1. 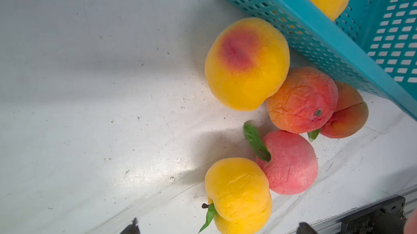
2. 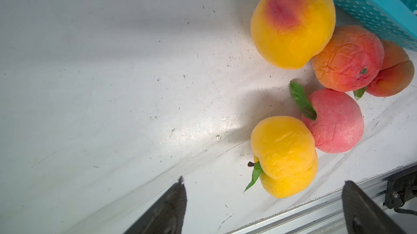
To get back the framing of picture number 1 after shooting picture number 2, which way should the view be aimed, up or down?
up
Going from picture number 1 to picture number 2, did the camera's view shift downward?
yes
